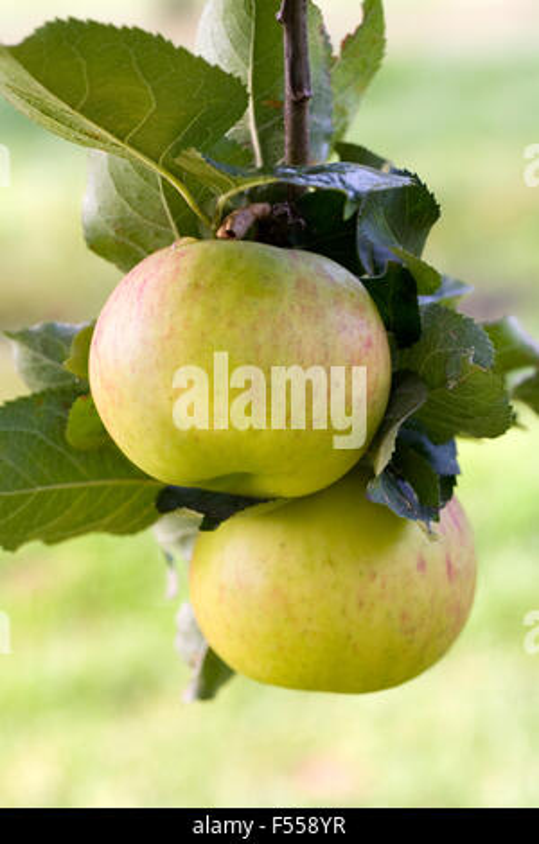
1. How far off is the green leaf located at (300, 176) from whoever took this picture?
0.424 m.
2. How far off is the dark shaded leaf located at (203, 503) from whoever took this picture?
0.501 m.
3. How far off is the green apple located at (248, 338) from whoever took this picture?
0.435 m.
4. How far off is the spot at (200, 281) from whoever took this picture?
0.444 m.
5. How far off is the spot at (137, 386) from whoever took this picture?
0.442 m.
